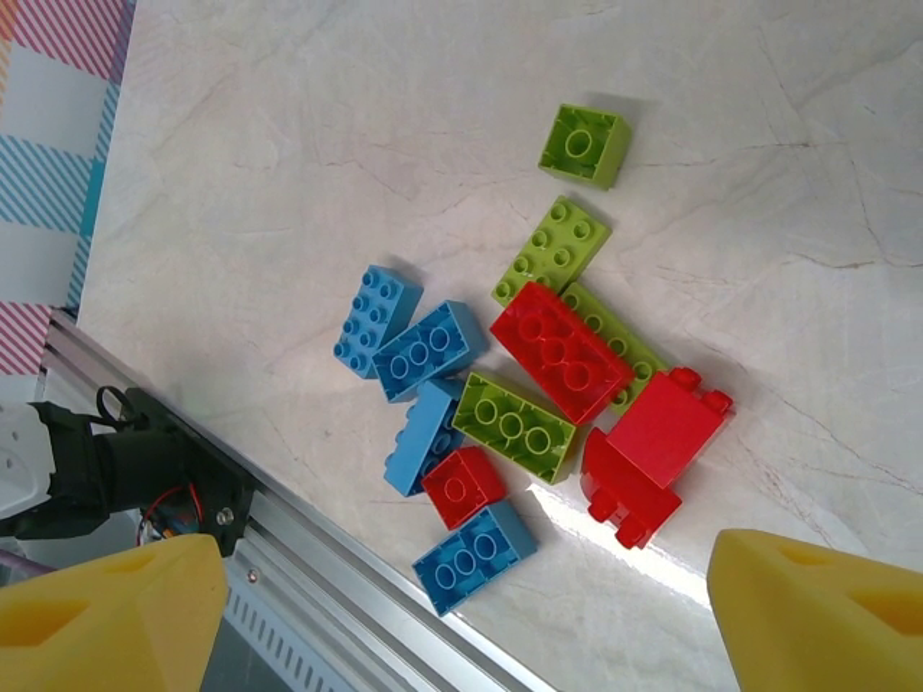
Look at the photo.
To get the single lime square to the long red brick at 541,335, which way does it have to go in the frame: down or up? down
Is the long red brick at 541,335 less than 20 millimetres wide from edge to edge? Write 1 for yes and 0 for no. 0
